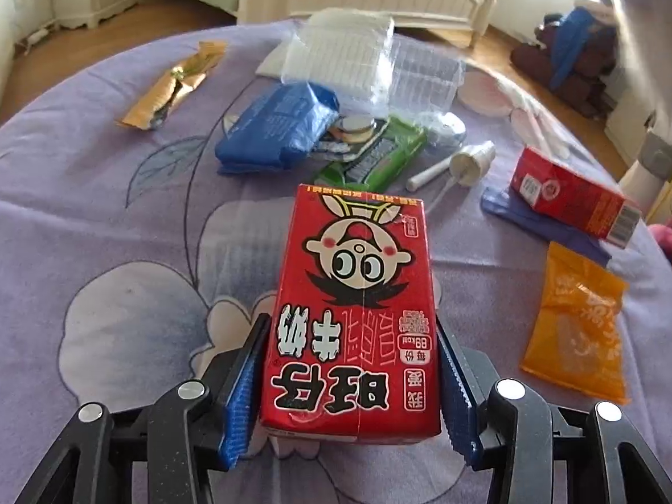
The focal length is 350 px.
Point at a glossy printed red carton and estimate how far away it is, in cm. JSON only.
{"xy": [356, 308], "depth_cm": 10.0}
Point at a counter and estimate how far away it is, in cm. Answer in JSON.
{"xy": [58, 212], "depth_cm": 13.2}
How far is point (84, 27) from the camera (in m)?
1.53
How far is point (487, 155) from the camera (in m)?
0.21
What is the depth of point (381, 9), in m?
1.57
